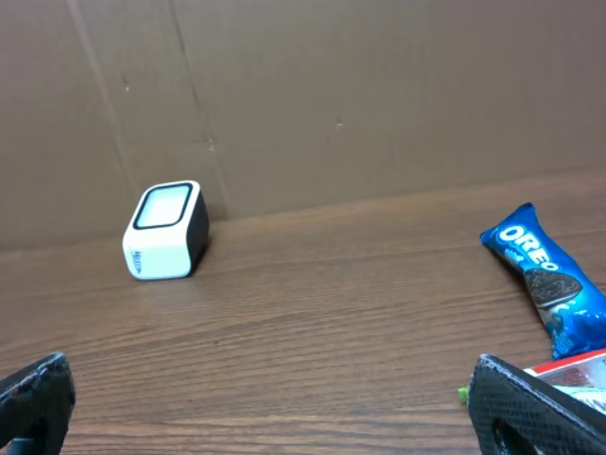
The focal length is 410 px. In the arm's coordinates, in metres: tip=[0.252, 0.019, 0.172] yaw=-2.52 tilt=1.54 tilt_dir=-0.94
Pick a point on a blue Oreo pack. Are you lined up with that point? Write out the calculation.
Blue Oreo pack: at (551, 288)
Going straight down, the gripper lands: below the image
Error right in the image ≈ 0.193 m
Error up in the image ≈ 0.197 m
Image right, in the arm's axes = (cos(yaw), sin(yaw)) = (cos(-2.52), sin(-2.52)) = (-0.813, -0.582)
Image up, in the arm's axes = (-sin(yaw), cos(yaw)) = (0.582, -0.813)
Move = error right · image right + error up · image up = 0.193 · (-0.813, -0.582) + 0.197 · (0.582, -0.813) = (-0.042, -0.272) m
Target = tip + move = (0.252, 0.019) + (-0.042, -0.272) = (0.210, -0.253) m
Distance to move = √((-0.042)² + (-0.272)²) = 0.275 m
Lined up (within 0.02 m)? 0.275 ≥ 0.02, so no
